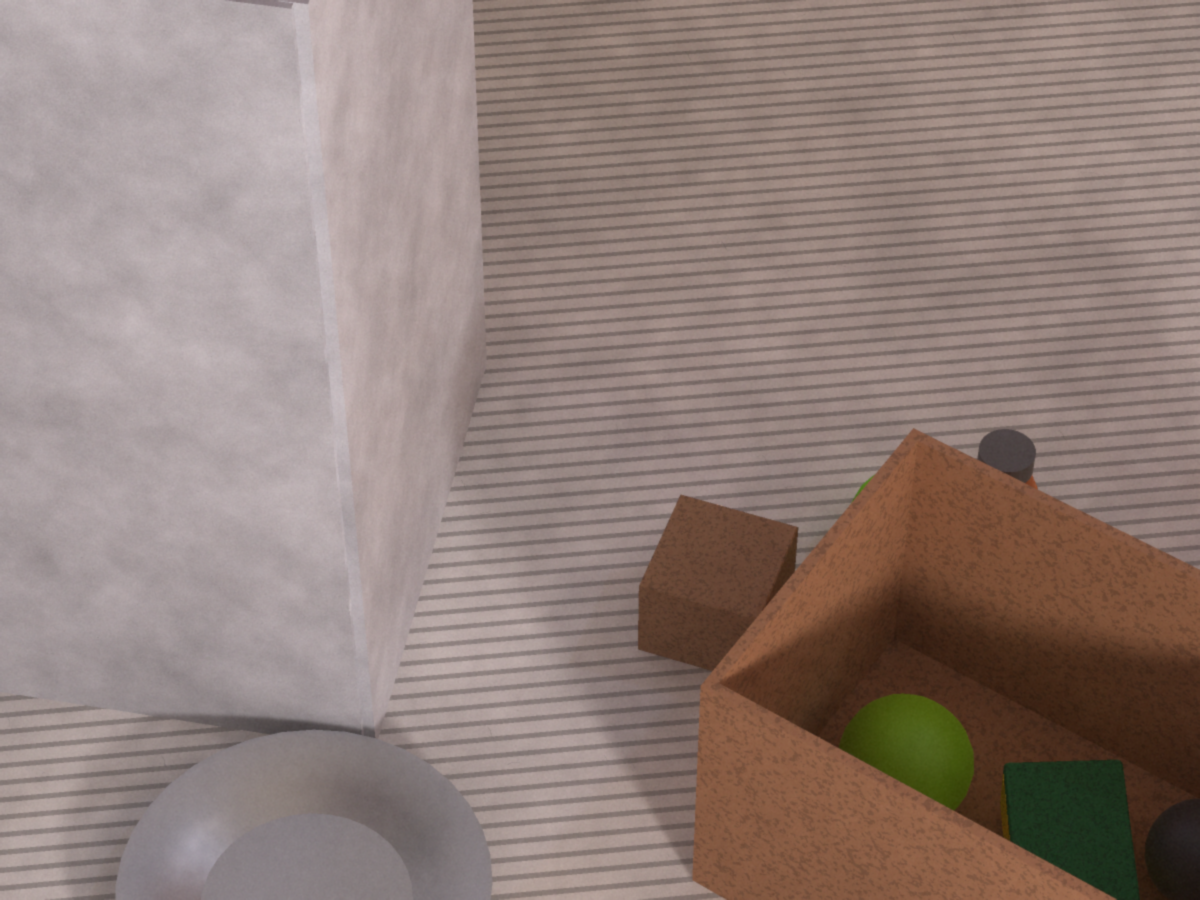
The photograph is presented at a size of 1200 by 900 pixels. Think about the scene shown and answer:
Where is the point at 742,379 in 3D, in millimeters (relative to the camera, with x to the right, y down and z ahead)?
(85, -42, 1854)

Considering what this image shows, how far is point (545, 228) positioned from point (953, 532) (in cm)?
41.9

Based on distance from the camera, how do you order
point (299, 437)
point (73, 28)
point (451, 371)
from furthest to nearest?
1. point (451, 371)
2. point (299, 437)
3. point (73, 28)

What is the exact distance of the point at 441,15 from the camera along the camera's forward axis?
1569 millimetres

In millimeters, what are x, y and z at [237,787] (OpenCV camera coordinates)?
(-192, 179, 1645)

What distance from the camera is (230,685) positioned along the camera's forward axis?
165.7cm

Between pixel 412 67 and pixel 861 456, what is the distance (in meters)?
0.431

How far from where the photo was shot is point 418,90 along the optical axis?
1.538m

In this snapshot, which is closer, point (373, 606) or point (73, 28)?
point (73, 28)

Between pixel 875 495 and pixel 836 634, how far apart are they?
90mm

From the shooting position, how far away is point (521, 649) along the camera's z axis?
5.651 feet

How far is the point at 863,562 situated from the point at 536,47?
0.571m

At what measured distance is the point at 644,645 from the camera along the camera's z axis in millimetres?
1716

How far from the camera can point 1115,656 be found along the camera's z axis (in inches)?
63.66

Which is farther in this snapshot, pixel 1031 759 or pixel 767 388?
pixel 767 388

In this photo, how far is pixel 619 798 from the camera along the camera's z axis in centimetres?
165.7

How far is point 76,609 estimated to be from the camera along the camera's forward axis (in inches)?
64.21
